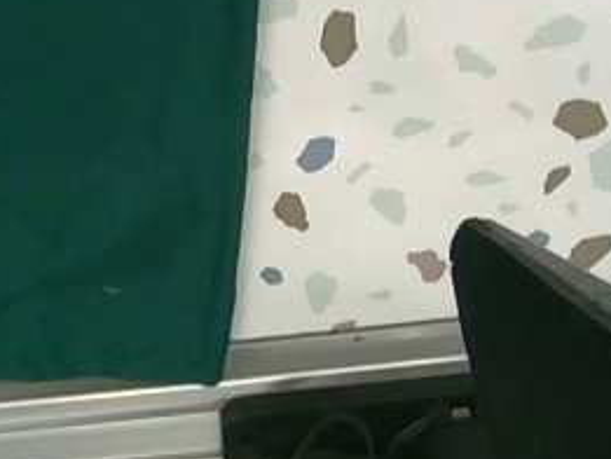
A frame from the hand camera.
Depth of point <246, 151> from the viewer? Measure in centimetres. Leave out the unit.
31.9

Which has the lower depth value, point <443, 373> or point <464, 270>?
point <464, 270>

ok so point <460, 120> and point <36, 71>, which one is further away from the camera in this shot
point <460, 120>

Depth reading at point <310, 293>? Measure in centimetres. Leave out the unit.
37.2

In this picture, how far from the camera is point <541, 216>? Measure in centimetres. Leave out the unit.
36.9

